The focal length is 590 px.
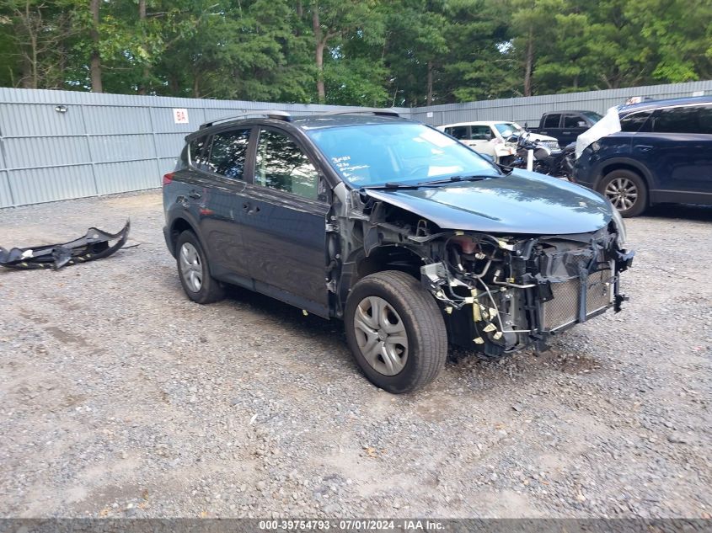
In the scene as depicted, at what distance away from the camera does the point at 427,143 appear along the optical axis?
4.93 m

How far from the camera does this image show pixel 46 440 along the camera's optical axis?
3.43 metres

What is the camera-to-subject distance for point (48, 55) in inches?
829

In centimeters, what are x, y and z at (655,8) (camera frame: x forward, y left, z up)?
(2481, -1265, 1088)

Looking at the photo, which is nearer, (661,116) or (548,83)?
(661,116)

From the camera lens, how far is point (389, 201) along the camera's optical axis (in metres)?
3.63

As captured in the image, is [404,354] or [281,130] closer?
[404,354]

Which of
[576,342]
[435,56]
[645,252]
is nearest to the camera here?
[576,342]

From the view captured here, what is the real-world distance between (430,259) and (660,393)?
1.70m

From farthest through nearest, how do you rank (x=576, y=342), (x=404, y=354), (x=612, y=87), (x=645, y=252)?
(x=612, y=87) > (x=645, y=252) > (x=576, y=342) > (x=404, y=354)

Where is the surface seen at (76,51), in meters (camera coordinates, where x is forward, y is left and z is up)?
(21.30, 10.13, 7.78)

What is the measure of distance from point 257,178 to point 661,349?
3390 millimetres

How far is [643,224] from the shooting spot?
8.84m

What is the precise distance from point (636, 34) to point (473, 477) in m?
28.4

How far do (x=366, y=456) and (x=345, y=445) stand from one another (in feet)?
0.54

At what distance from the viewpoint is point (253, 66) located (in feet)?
87.8

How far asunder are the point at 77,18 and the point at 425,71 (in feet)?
73.5

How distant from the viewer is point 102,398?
12.9 feet

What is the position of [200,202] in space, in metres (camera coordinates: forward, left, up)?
(5.49, 1.46, 0.60)

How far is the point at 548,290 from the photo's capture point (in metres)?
3.35

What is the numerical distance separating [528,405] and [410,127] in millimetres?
2607

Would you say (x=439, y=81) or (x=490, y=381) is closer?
(x=490, y=381)

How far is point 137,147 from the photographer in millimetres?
16438
